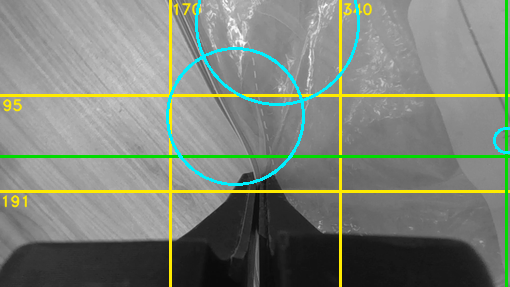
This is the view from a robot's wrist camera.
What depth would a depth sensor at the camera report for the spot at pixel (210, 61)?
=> Its depth is about 140 mm.
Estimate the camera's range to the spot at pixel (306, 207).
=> It's 153 mm away.
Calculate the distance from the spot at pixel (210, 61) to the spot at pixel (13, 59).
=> Roughly 91 mm in a straight line.
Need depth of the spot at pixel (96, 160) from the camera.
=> About 155 mm from the camera.
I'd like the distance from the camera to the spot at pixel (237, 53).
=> It's about 142 mm away.
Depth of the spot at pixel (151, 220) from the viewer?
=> Roughly 159 mm.
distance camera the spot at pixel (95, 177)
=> That's 156 mm.
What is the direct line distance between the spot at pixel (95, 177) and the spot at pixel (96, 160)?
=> My estimate is 9 mm.
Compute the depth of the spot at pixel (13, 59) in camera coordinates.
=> I'd estimate 148 mm.
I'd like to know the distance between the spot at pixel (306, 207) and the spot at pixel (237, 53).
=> Somewhere around 76 mm.
